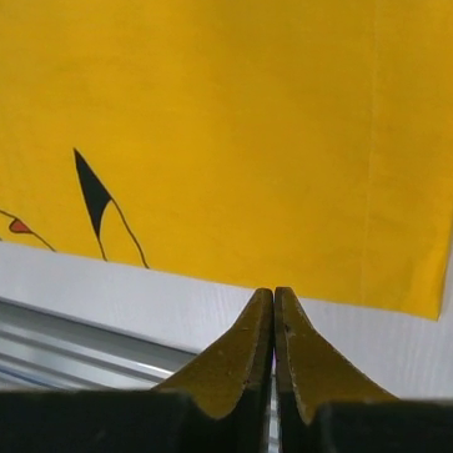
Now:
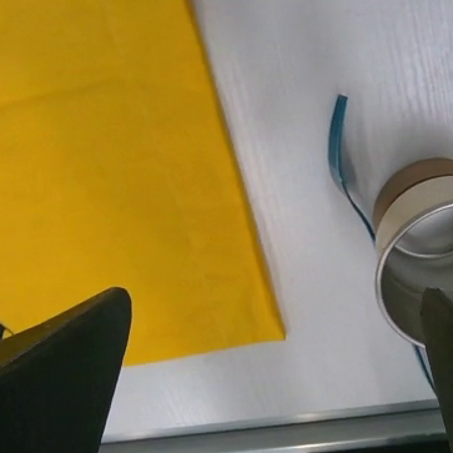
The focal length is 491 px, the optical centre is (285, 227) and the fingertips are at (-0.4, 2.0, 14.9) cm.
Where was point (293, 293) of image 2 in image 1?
out of view
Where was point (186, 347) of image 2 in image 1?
[308, 288]
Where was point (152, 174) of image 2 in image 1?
[355, 60]
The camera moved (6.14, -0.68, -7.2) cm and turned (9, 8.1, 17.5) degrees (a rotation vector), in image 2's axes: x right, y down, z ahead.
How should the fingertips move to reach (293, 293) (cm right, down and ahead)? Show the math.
Same point in image 1: out of view, so can't triangulate
Depth: about 31.8 cm
Right of the camera = (x - centre x) * depth / focal length = (293 - 285) * 31.8 / 491 = 0.5 cm
Down from the camera = (y - centre y) * depth / focal length = (293 - 227) * 31.8 / 491 = 4.3 cm
Offset = (right, down, depth) - fingertips = (0.5, 4.3, 31.8) - (-0.4, 2.0, 14.9) = (0.9, 2.3, 16.9) cm
Is that point where the fingertips would close? no
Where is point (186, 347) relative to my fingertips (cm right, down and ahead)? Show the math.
Same point in image 1: (308, 288)
Lens distortion: small
Corrected for the turn = (308, 288) rotated by (-9, -8.1, -17.5) degrees = (269, 368)
Shift in x = 269 - 186 = 83 px
Pixels from centre = 269 - 285 = -16 px
Depth = (focal length * move right - pixels from centre * move ahead) / shift = (491 * 6.14 - (-16) * (-7.2)) / 83 = (3014.74 - 115.2) / 83 = 2899.54 / 83 = 34.9 cm
Right of the camera = (x - centre x) * depth / focal length = (186 - 285) * 34.9 / 491 = -7.0 cm
Down from the camera = (y - centre y) * depth / focal length = (347 - 227) * 34.9 / 491 = 8.5 cm
Offset = (right, down, depth) - fingertips = (-7.0, 8.5, 34.9) - (-0.4, 2.0, 14.9) = (-6.6, 6.5, 20.0) cm
Is that point where the fingertips would close? no
